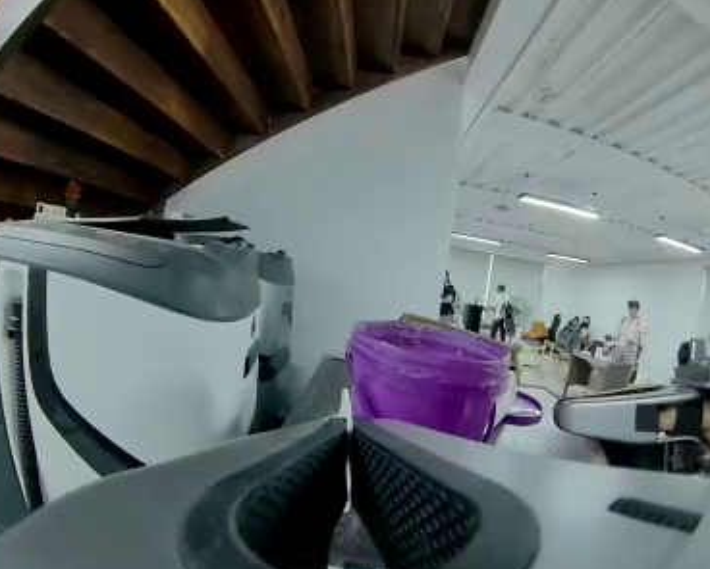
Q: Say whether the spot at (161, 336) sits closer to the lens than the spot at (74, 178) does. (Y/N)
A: Y
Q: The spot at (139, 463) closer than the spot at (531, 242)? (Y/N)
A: Y
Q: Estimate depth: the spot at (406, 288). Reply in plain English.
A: Looks like 161.6 cm.
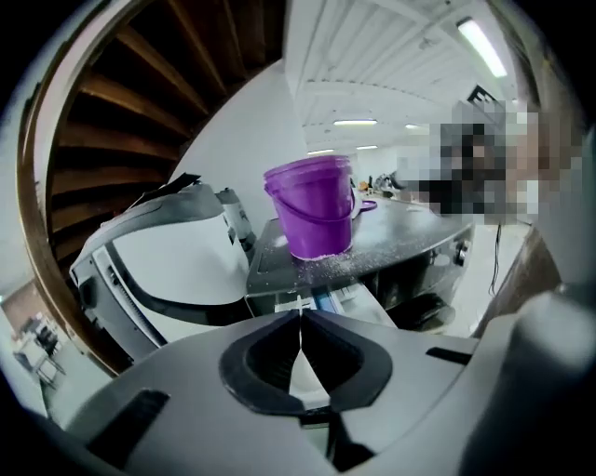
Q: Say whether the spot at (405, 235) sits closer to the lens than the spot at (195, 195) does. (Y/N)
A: Y
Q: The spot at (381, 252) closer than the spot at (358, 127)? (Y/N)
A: Y
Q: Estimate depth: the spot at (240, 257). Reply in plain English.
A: Looks like 57.1 cm.
